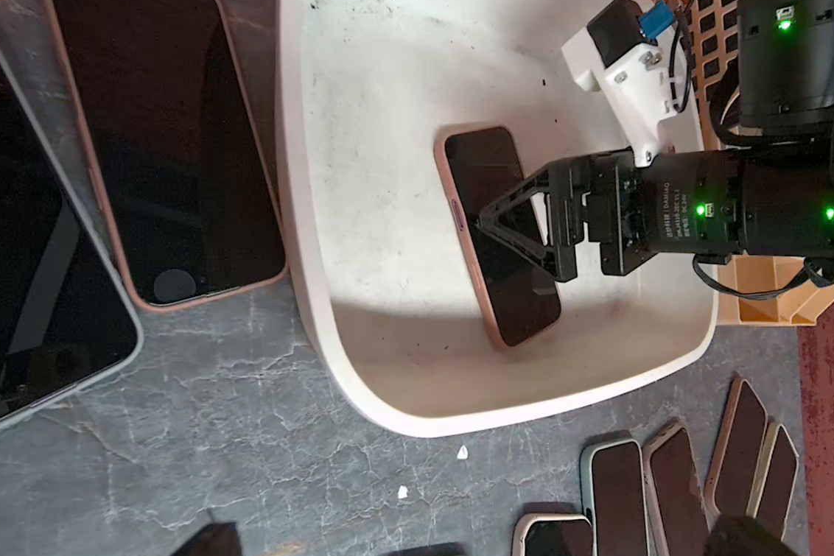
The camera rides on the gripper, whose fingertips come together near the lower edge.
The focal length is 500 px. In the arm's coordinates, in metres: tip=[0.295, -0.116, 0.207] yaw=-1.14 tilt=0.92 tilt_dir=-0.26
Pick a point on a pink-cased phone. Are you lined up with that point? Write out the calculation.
Pink-cased phone: at (83, 129)
Going straight down, the gripper lands at: (225, 438)
Error right in the picture ≈ -0.070 m
Error up in the picture ≈ 0.129 m
Picture right, in the arm's axes = (cos(yaw), sin(yaw)) = (cos(-1.14), sin(-1.14)) = (0.418, -0.909)
Picture up, in the arm's axes = (-sin(yaw), cos(yaw)) = (0.909, 0.418)
Move = error right × picture right + error up × picture up = -0.070 × (0.418, -0.909) + 0.129 × (0.909, 0.418) = (0.088, 0.118) m
Goal = tip + move = (0.295, -0.116) + (0.088, 0.118) = (0.383, 0.002) m
Length of the move = √(0.088² + 0.118²) = 0.147 m
Lined up (within 0.02 m)? 0.147 ≥ 0.02, so no
